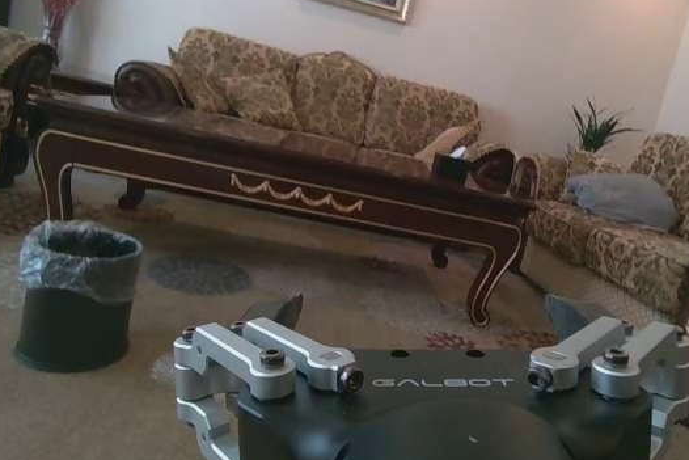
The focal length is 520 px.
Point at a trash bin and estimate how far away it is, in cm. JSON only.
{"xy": [79, 265], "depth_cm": 105.1}
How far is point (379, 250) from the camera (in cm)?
266.1
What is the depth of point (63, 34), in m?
3.423
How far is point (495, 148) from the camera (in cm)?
298.7
